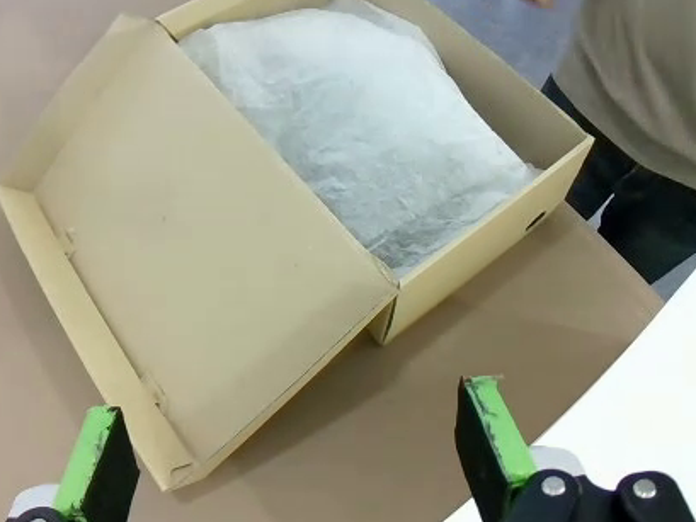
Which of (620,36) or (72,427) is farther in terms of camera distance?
(620,36)

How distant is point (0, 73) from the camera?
25.00 inches

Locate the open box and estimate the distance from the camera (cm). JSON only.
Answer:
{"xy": [213, 269], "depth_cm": 44.8}

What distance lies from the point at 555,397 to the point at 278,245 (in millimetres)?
260

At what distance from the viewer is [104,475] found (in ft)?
0.37

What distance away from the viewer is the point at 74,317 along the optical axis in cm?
46.9

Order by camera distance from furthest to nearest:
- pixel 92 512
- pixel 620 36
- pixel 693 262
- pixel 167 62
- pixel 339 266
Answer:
1. pixel 693 262
2. pixel 620 36
3. pixel 167 62
4. pixel 339 266
5. pixel 92 512

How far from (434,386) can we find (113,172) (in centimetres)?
32.4

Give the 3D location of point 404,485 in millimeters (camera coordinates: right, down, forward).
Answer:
(44, 171, 449)

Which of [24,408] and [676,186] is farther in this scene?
[676,186]

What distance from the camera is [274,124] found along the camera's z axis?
504 mm

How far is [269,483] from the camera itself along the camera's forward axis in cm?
44.7

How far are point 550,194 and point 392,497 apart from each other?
0.908 feet

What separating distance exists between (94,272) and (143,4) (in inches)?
14.89

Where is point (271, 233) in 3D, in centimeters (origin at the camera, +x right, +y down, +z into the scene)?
(-5.3, -1.9, 42.8)

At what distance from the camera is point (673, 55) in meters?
0.54

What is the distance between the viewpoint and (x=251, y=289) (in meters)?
0.43

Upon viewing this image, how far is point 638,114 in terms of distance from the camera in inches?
24.36
